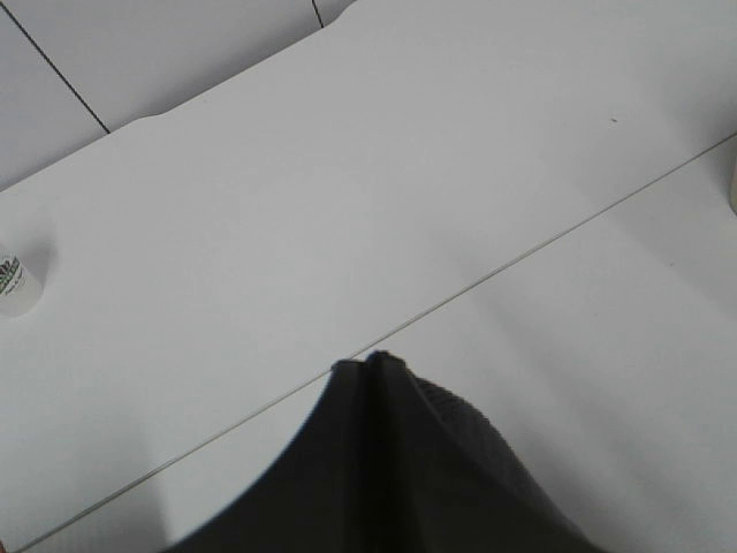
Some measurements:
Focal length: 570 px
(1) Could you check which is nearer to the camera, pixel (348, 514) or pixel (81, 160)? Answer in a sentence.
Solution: The nearer to the camera, of pixel (348, 514) and pixel (81, 160), is pixel (348, 514).
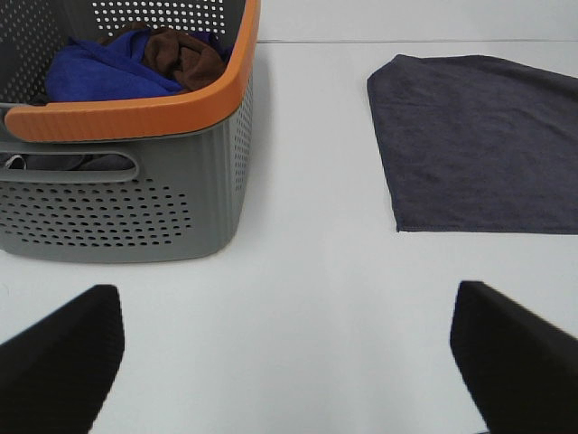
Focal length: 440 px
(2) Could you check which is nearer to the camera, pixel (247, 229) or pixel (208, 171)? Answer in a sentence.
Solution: The nearer to the camera, of pixel (247, 229) and pixel (208, 171), is pixel (208, 171).
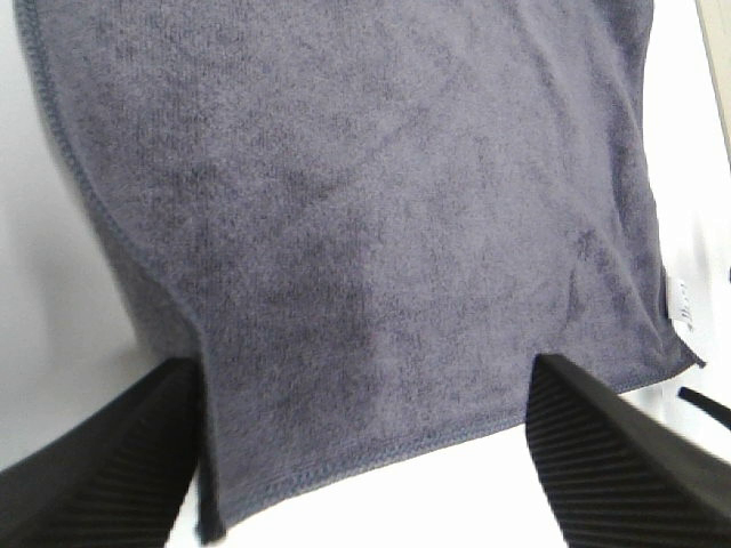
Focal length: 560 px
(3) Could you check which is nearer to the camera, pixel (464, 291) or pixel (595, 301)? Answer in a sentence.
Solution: The nearer to the camera, of pixel (464, 291) and pixel (595, 301), is pixel (464, 291).
